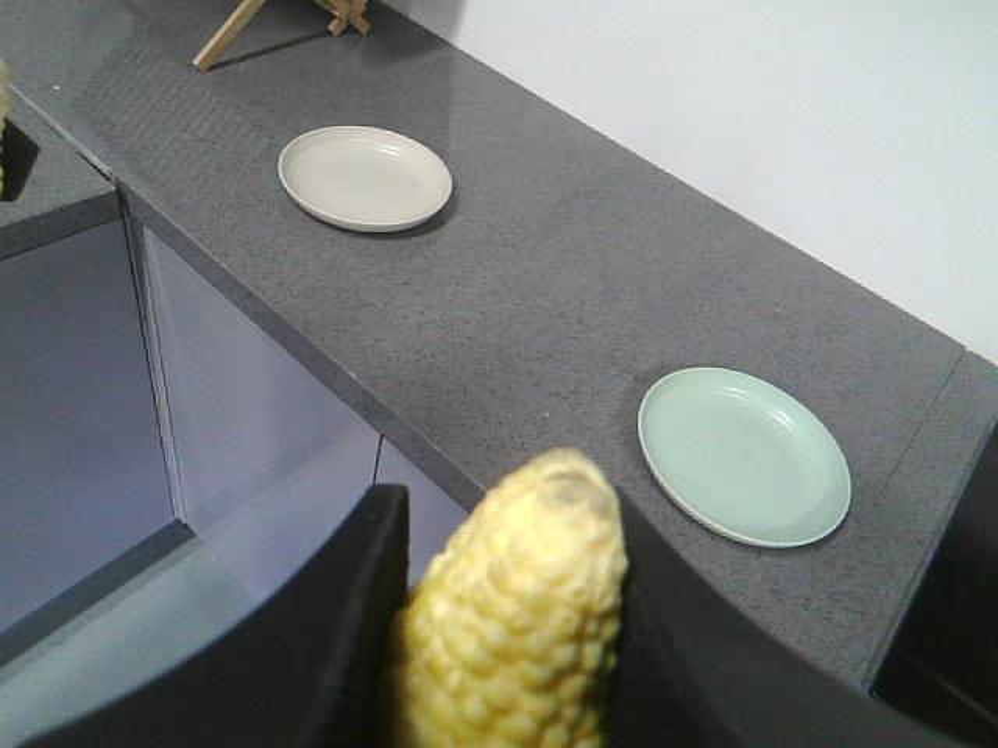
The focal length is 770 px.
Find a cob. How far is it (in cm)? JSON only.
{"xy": [504, 638], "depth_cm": 8.3}
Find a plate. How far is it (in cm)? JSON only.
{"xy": [746, 460], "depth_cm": 72.0}
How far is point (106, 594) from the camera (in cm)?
131.9
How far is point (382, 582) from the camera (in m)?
0.091
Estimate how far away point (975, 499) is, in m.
0.796
